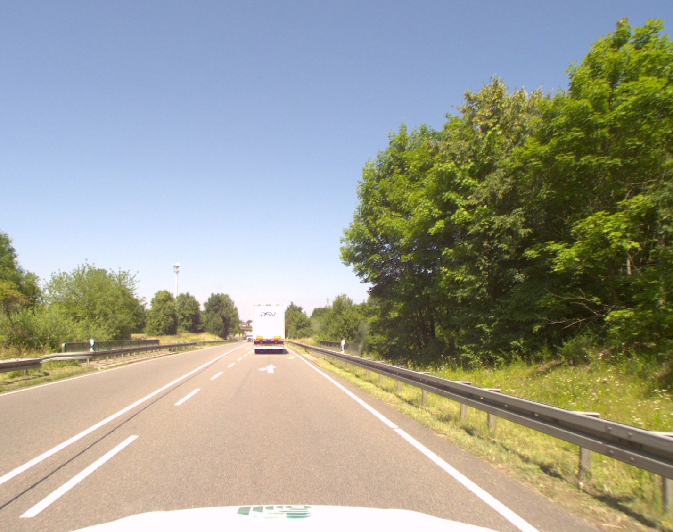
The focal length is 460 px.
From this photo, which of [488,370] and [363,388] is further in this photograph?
[488,370]

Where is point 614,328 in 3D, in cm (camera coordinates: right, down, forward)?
(646, 154, 1184)

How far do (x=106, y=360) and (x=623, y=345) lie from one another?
22.9 m

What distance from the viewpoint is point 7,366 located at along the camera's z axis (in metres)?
12.4

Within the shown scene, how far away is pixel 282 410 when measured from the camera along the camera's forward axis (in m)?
8.71

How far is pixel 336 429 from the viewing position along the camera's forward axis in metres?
7.01

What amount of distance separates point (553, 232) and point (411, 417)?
9733mm

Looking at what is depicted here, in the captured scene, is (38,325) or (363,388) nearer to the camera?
(363,388)

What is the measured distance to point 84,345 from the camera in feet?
70.0

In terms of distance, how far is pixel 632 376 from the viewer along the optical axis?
414 inches

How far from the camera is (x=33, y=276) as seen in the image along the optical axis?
35683 mm

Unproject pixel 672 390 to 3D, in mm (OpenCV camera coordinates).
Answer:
(5963, 2279, 9023)

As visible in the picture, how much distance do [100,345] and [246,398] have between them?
1735 cm

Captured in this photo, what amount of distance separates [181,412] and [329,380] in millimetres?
6934

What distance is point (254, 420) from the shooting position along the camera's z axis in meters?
7.53

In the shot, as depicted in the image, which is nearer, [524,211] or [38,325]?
[524,211]

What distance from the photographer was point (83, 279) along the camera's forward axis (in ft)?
126

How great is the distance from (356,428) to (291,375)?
9.90m

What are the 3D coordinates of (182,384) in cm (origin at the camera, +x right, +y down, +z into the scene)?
(-472, 355, 1309)

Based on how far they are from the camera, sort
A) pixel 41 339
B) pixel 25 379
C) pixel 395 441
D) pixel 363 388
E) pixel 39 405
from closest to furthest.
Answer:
1. pixel 395 441
2. pixel 39 405
3. pixel 363 388
4. pixel 25 379
5. pixel 41 339

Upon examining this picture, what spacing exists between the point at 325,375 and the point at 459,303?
574 cm

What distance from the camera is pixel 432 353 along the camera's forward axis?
71.4 feet

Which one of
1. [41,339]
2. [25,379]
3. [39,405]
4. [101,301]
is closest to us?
[39,405]
